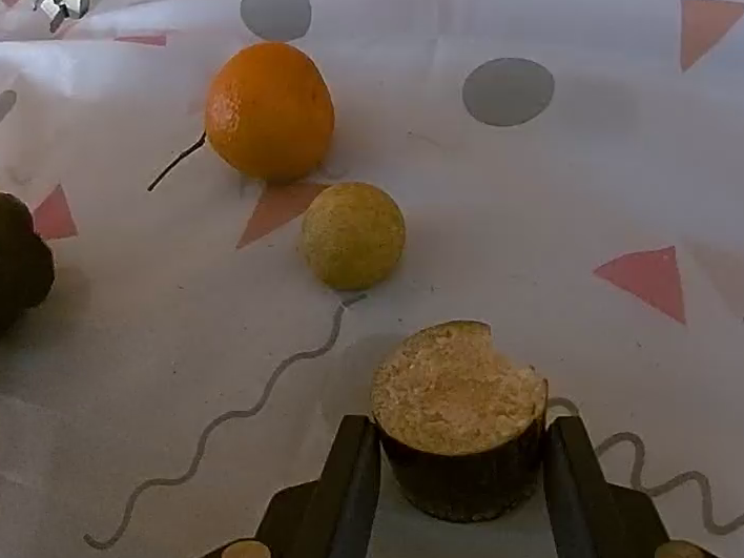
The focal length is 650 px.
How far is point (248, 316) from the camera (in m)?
0.16
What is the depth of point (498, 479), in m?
0.11
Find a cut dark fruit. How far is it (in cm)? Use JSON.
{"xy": [459, 422], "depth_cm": 11.1}
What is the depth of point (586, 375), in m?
0.14
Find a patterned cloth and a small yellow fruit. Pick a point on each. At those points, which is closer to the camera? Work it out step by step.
Patterned cloth: at (685, 118), depth: about 20.0 cm
Small yellow fruit: at (354, 235), depth: about 15.1 cm
Compare the depths: 15.1 < 20.0
Closer: small yellow fruit
